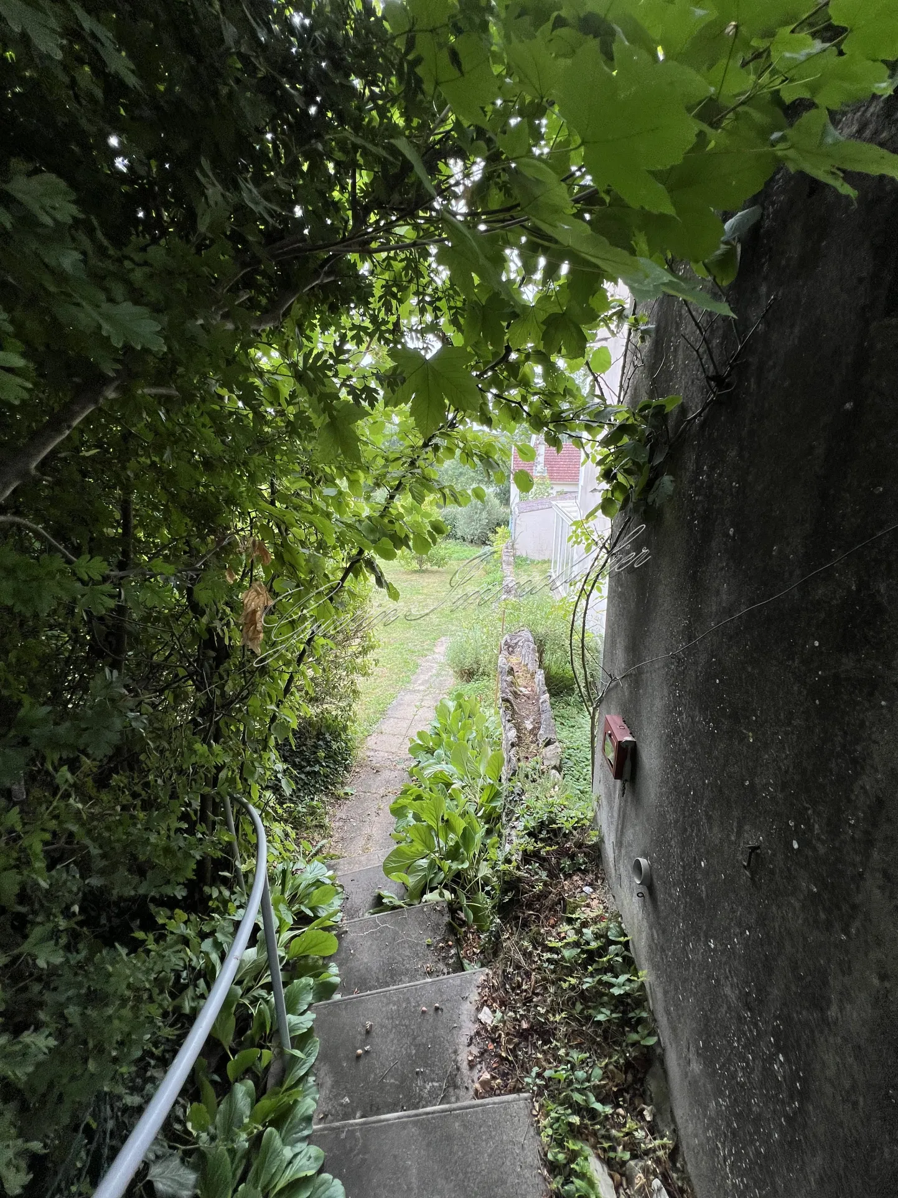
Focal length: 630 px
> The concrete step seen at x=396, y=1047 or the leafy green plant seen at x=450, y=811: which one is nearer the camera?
It looks like the concrete step is nearer.
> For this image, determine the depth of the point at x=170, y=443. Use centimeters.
Close to 182.0 centimeters.
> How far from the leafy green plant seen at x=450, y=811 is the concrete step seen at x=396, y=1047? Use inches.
My estimate is 52.8 inches.
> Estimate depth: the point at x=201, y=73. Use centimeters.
Maybe 140.8 centimeters.
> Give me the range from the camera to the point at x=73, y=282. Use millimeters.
The point at x=73, y=282 sits about 1305 millimeters away.
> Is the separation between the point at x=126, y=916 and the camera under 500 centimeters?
yes
